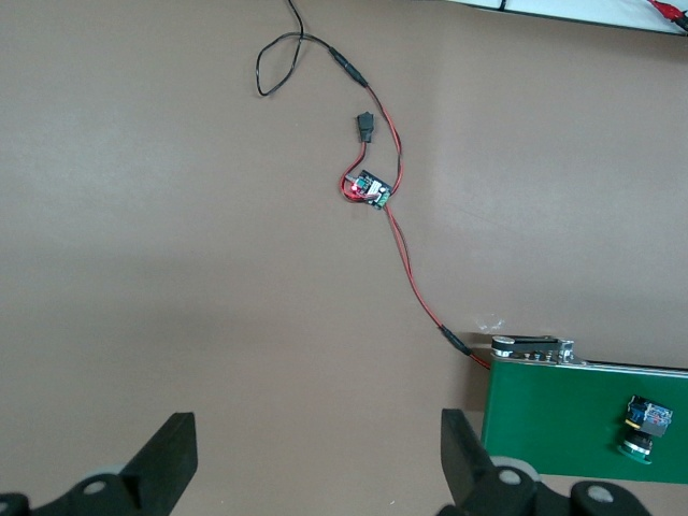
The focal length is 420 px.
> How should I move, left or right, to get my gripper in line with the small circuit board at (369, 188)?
right
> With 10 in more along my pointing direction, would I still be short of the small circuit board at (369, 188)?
yes
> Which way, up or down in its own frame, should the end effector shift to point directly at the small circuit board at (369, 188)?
up
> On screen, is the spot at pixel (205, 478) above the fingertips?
no
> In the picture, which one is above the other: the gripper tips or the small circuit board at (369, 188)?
the small circuit board at (369, 188)
